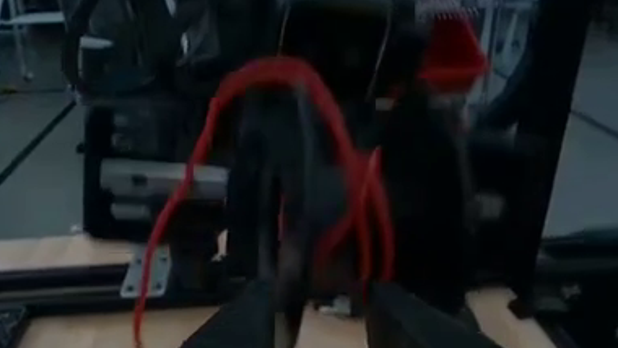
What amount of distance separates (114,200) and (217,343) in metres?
0.144

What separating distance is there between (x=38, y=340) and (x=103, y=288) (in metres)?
0.091

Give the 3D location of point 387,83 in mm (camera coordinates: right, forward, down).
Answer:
(33, 228, -38)

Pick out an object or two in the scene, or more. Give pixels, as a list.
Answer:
- spool (311, 194)

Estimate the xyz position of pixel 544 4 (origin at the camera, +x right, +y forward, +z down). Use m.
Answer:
(0.204, 0.484, -0.148)

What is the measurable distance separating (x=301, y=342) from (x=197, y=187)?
1.190 ft

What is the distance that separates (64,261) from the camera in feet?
2.172

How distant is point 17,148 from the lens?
10.665 ft

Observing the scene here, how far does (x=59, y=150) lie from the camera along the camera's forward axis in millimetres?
3246

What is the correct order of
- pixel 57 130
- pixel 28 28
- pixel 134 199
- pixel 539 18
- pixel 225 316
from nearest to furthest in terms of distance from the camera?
pixel 225 316
pixel 134 199
pixel 539 18
pixel 57 130
pixel 28 28

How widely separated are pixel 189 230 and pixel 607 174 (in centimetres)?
304.3

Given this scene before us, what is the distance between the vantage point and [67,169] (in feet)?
9.640

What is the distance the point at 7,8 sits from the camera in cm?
411.1

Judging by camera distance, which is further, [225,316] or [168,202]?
[168,202]

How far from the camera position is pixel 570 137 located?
3328 millimetres

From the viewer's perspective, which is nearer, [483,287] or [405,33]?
[405,33]

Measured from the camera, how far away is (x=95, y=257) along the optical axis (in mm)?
668

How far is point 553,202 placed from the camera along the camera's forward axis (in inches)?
99.98
